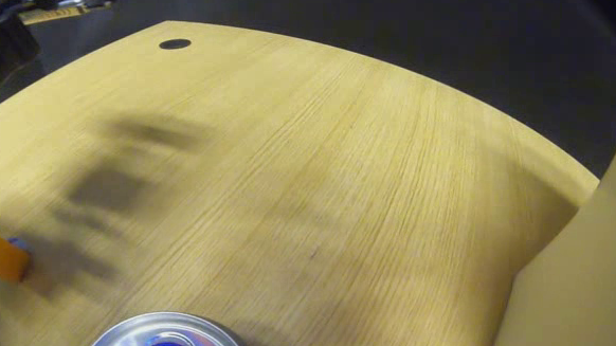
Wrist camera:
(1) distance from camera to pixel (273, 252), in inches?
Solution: 10.4 in
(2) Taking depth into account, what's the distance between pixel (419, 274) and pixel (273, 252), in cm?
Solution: 13.1 cm
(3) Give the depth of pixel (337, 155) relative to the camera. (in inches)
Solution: 14.4 in
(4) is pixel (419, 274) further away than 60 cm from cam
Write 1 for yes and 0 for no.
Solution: 0
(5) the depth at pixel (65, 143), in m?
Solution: 0.331 m
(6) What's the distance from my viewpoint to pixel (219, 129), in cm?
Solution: 37.5 cm
